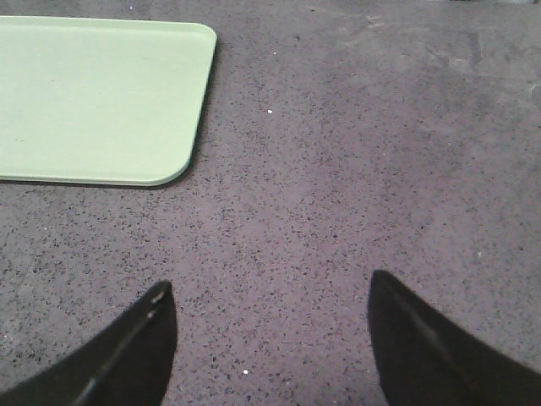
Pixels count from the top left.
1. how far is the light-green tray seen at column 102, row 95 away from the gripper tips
About 40.0 centimeters.
